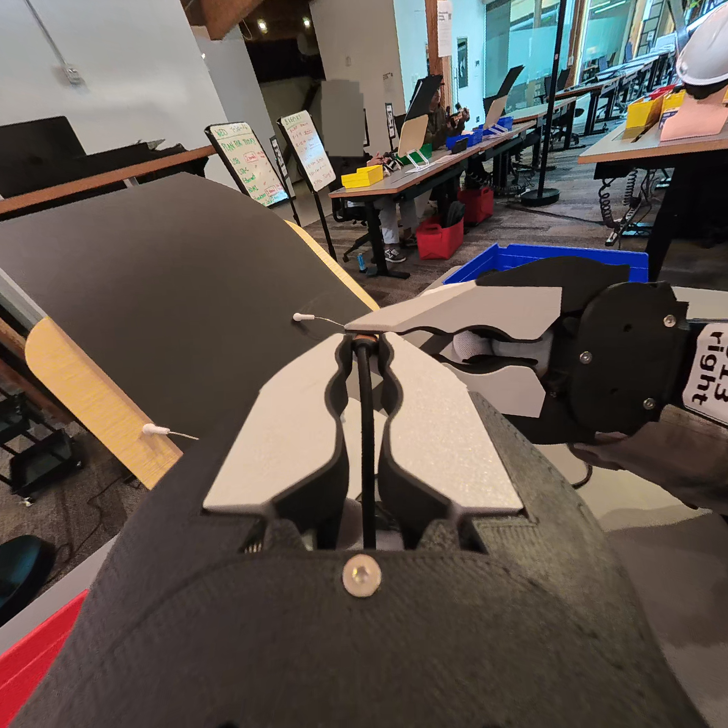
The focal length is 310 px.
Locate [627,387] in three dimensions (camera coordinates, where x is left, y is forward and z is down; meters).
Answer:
(-0.127, 0.148, 0.011)

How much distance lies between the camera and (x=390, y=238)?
9.616 feet

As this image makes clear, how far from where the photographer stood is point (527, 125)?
3188 millimetres

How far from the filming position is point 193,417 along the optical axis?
0.301 meters

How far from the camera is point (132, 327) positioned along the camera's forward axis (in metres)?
0.312

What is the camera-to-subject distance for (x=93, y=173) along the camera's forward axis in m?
1.132

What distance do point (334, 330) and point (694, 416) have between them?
1.099 feet

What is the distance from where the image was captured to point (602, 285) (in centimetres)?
14.3

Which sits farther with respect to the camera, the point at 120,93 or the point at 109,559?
the point at 120,93

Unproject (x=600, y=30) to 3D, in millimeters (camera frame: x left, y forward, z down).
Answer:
(-3672, 4744, -5180)

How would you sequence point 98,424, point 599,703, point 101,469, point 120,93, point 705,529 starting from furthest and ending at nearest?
point 120,93
point 101,469
point 705,529
point 98,424
point 599,703

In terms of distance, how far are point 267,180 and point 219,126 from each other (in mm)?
240

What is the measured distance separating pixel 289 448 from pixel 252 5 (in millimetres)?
7449

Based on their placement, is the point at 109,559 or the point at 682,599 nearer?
the point at 109,559

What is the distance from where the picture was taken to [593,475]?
1.222ft

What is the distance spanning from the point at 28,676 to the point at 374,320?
468 mm

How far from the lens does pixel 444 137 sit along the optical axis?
298.0 centimetres
